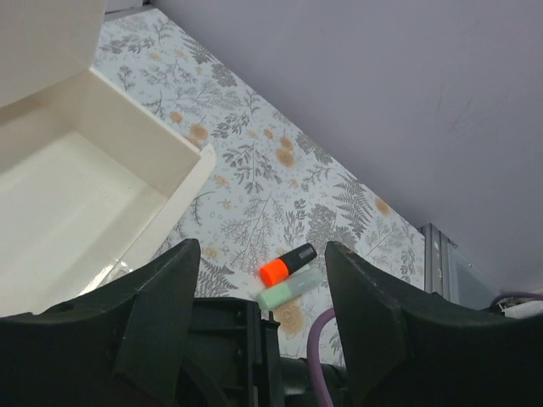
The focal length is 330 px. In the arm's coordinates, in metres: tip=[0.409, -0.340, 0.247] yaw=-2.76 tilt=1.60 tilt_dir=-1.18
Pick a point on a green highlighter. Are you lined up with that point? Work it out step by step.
Green highlighter: at (302, 281)
Going straight down, the gripper lands at: (135, 368)
Gap right in the image ≈ 0.177 m
Gap up in the image ≈ 0.127 m
Image right, in the arm's axes = (cos(yaw), sin(yaw)) = (cos(-2.76), sin(-2.76)) = (-0.928, -0.372)
Image up, in the arm's axes = (-sin(yaw), cos(yaw)) = (0.372, -0.928)
Move = gap right × image right + gap up × image up = 0.177 × (-0.928, -0.372) + 0.127 × (0.372, -0.928) = (-0.117, -0.184) m
New position = tip + move = (0.409, -0.340) + (-0.117, -0.184) = (0.292, -0.524) m
Distance to move = √((-0.117)² + (-0.184)²) = 0.218 m
Lined up (within 0.02 m)? 0.218 ≥ 0.02, so no
